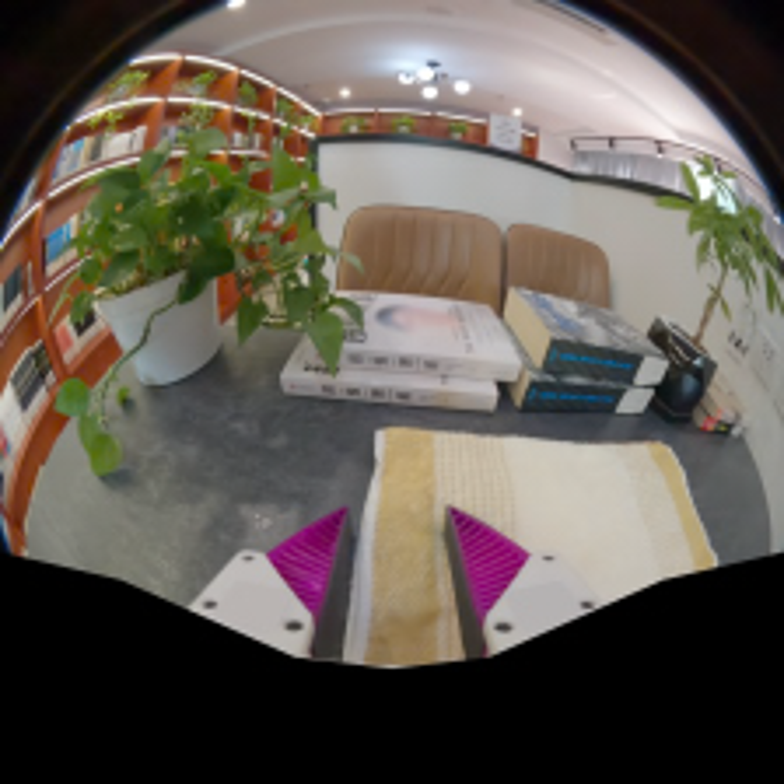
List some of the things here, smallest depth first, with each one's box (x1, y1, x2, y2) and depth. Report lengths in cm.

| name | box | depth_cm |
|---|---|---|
| thick black book | [504, 287, 668, 385] | 26.1 |
| white book | [280, 336, 497, 413] | 29.1 |
| white book | [340, 290, 522, 382] | 30.8 |
| brown leather chair | [336, 206, 504, 312] | 71.1 |
| brown leather chair | [504, 224, 609, 308] | 77.2 |

